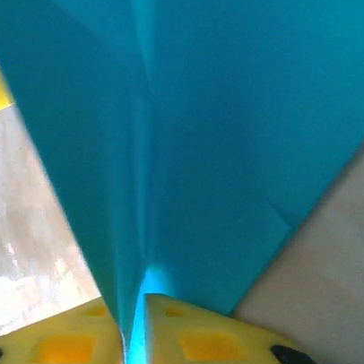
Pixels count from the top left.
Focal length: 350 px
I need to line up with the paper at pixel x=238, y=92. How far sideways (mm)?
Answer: 18 millimetres to the right
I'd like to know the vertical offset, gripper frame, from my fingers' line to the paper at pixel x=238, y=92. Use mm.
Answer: 58 millimetres up
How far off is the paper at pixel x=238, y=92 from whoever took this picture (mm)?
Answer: 66 millimetres
